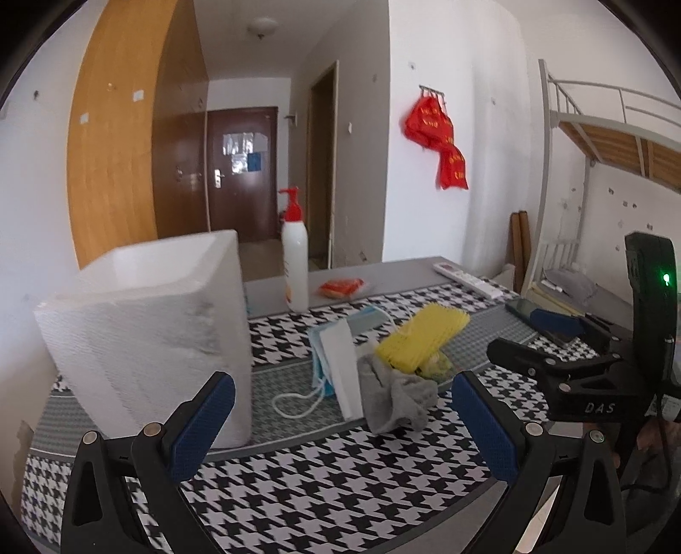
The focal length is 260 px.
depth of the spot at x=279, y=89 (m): 2.84
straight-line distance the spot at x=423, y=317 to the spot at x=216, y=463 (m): 0.29
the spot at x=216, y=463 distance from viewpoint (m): 0.18
